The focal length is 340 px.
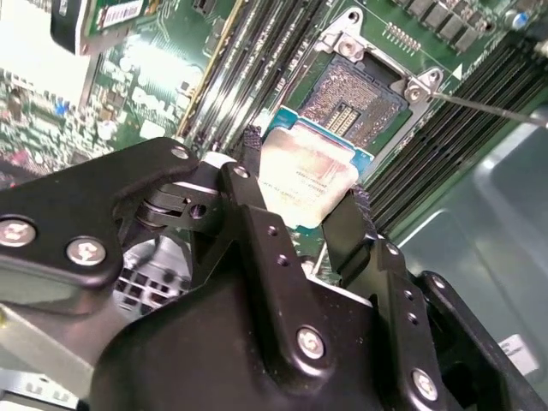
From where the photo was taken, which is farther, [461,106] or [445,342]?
[461,106]

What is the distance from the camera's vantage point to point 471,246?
0.194 m

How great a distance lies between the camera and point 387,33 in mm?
174

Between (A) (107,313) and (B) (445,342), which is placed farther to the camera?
(B) (445,342)

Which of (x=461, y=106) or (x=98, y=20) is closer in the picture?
(x=98, y=20)

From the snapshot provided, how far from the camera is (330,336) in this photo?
6.5 cm

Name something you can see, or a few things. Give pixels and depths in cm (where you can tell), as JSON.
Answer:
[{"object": "cpu", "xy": [312, 184], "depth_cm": 14.7}, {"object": "thin metal lever rod", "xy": [488, 108]}]

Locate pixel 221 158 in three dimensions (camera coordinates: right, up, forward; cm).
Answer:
(-1.9, 1.6, 12.3)

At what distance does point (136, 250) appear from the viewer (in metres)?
0.290

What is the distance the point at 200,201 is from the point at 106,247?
0.137 feet

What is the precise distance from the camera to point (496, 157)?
0.681 ft

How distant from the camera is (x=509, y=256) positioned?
0.561 ft

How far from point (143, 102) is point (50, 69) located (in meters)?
0.050

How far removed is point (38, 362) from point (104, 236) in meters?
0.024

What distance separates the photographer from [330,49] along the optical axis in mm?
178

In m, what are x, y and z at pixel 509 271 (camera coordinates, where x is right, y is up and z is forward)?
(0.118, -0.034, 0.168)

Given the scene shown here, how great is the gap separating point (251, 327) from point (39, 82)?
0.651 feet

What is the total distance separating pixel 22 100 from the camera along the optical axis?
20.3cm
